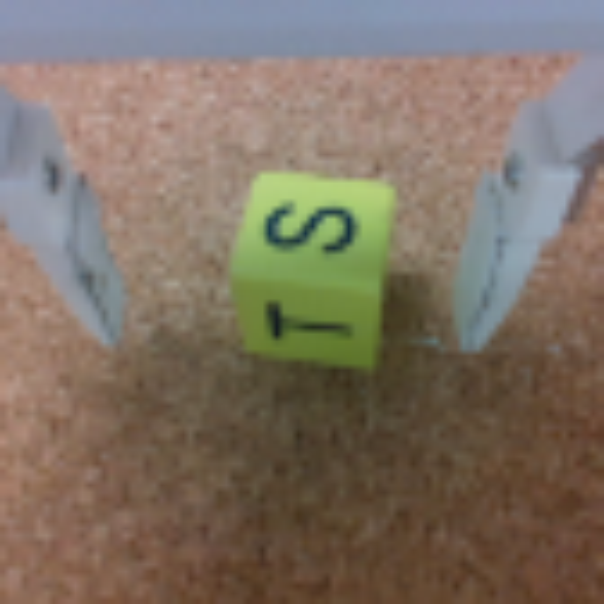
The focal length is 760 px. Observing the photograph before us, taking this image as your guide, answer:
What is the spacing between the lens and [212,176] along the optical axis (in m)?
0.236

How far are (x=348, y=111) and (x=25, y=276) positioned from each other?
0.114 metres

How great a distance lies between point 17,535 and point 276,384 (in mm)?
69

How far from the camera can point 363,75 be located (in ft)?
0.852

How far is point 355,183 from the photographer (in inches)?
7.26

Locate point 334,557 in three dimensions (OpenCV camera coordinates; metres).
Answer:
(0.006, 0.056, 0.167)

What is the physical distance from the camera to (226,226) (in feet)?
0.733

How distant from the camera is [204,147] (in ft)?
0.797

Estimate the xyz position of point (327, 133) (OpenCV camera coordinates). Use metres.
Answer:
(0.006, -0.055, 0.245)

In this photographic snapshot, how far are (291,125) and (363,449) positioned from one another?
0.116m

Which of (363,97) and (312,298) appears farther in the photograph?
(363,97)

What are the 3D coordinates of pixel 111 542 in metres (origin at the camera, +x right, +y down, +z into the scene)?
(-0.044, 0.054, 0.171)

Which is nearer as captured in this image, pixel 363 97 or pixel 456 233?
pixel 456 233

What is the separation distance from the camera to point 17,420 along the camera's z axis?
19.0 cm

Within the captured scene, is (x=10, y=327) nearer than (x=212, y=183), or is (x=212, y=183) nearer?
(x=10, y=327)

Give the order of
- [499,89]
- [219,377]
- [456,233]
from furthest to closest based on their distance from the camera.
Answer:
[499,89] > [456,233] > [219,377]

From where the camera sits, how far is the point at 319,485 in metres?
0.177

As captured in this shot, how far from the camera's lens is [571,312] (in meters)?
0.201

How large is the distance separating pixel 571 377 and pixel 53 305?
0.138 metres

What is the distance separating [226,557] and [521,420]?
0.252 ft

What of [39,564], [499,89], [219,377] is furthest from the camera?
[499,89]

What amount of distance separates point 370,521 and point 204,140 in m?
0.135

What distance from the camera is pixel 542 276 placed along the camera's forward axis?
0.208 meters
